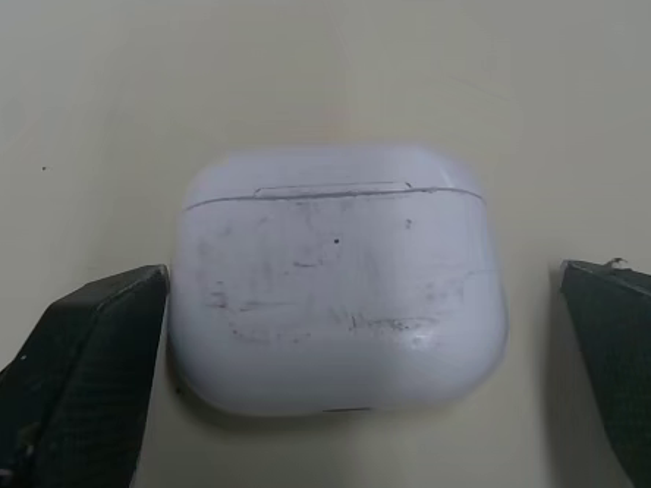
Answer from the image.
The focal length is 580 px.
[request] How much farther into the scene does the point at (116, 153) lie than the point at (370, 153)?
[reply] Approximately 2.6 cm
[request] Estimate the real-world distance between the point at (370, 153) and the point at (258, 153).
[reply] Approximately 1.8 cm
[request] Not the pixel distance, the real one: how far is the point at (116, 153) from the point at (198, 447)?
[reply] Approximately 6.1 cm
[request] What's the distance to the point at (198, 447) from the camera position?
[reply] Approximately 9.3 cm
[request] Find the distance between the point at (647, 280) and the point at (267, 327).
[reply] Approximately 5.4 cm
